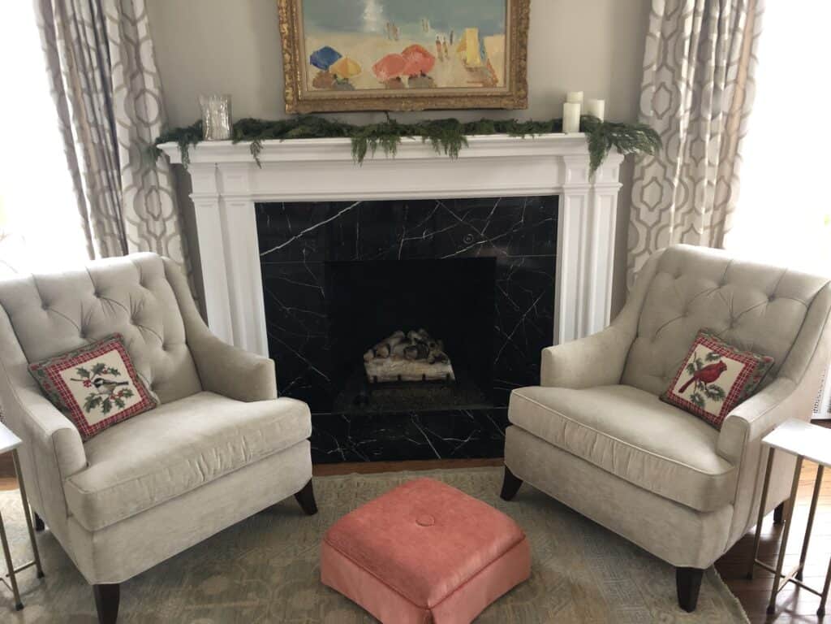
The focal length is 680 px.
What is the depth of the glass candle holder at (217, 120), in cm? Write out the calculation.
Edge pixels: (214, 94), (217, 140)
Physical size ≈ 19.4 cm
Size in pixels = √((217 − 214)² + (140 − 94)²) = 46 px
Distance = focal length × physical size / size in pixels = 680 × 19.4 / 46 = 286.8 cm
